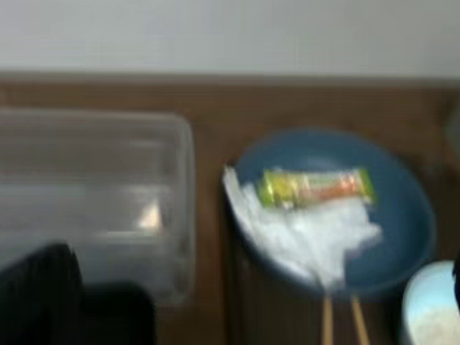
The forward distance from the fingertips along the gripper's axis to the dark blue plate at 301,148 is 37.3 cm.
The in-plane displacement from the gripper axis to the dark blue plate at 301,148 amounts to 3.9 cm right and 19.6 cm down.
